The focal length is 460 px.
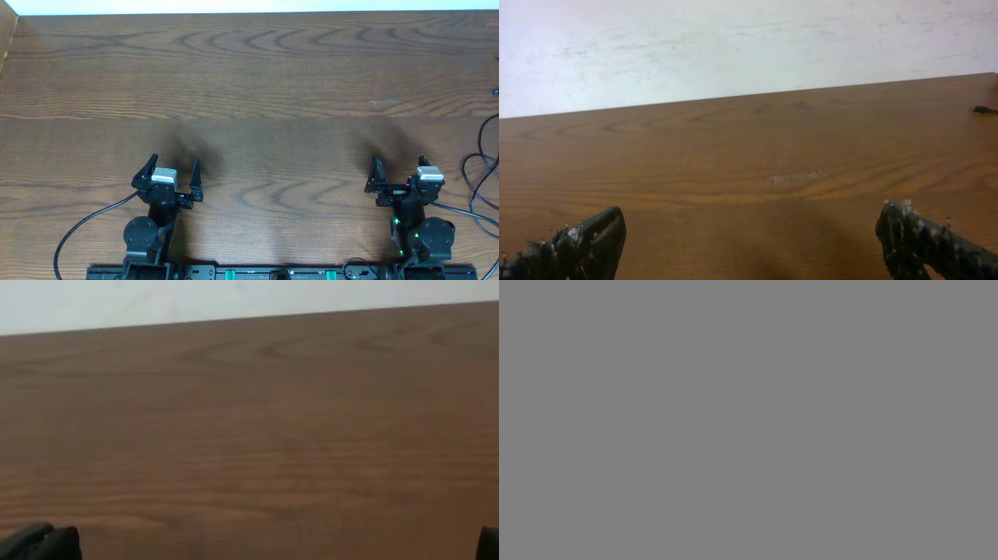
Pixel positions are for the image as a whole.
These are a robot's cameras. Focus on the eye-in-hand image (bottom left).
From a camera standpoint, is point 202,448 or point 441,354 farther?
point 441,354

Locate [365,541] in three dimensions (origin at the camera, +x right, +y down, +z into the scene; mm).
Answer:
(77, 79, 303)

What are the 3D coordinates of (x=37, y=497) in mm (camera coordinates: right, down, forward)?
(-157, 57, 357)

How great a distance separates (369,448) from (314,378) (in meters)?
0.121

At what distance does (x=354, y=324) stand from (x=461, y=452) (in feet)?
0.855

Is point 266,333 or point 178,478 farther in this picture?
point 266,333

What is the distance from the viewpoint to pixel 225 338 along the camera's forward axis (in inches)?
21.92

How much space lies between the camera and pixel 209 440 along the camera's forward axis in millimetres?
399

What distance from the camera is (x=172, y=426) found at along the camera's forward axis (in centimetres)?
42.0

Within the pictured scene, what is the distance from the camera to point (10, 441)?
0.415 meters

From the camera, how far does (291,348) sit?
0.527 meters

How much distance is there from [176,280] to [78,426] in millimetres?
235

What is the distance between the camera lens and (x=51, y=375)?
0.507 m

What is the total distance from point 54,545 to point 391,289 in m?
0.583

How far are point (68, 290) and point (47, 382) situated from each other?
0.455ft

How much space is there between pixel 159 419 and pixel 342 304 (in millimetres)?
310

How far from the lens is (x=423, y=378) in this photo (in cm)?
46.0

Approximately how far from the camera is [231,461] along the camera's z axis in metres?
0.375

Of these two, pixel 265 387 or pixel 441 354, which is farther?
pixel 441 354

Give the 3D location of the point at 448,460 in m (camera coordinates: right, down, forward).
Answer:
(0.160, 0.032, 0.359)

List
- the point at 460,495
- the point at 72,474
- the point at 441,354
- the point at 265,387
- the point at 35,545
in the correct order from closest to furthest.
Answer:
the point at 35,545 → the point at 460,495 → the point at 72,474 → the point at 265,387 → the point at 441,354

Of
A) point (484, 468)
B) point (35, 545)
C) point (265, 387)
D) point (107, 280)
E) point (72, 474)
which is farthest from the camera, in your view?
point (107, 280)

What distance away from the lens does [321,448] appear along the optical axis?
381 mm
